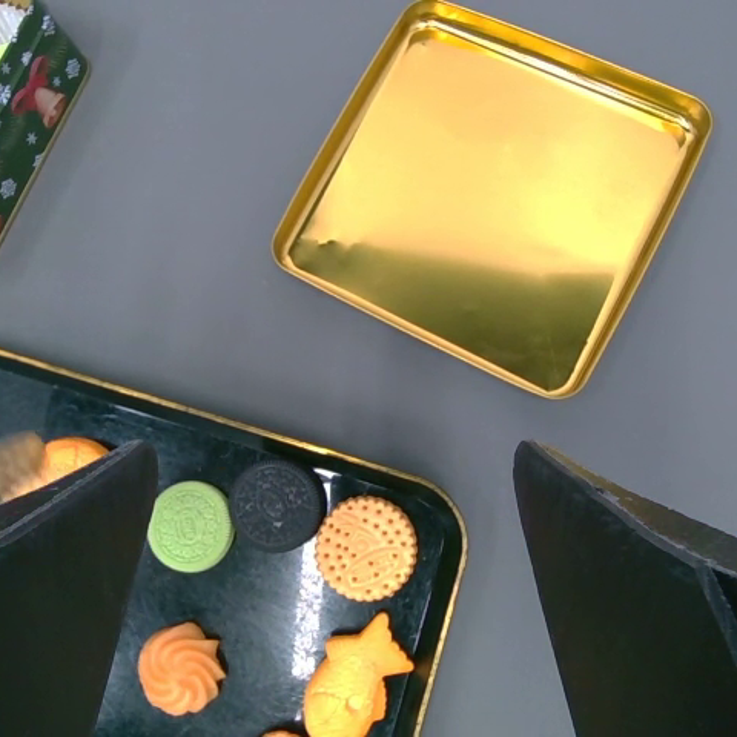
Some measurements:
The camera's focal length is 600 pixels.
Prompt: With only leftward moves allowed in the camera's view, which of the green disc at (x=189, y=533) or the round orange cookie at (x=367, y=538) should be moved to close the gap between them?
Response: The round orange cookie.

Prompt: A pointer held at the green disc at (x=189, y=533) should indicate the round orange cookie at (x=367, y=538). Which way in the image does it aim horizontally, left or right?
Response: Right.

